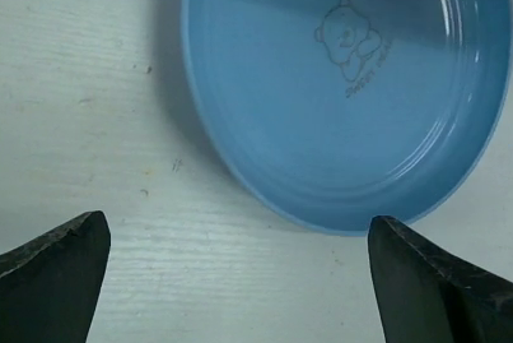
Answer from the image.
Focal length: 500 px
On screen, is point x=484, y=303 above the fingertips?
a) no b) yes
a

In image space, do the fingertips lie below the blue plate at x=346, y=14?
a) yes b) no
a

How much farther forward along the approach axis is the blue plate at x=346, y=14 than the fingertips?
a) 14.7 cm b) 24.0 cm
a

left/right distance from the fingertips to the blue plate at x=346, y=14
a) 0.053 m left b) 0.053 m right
b

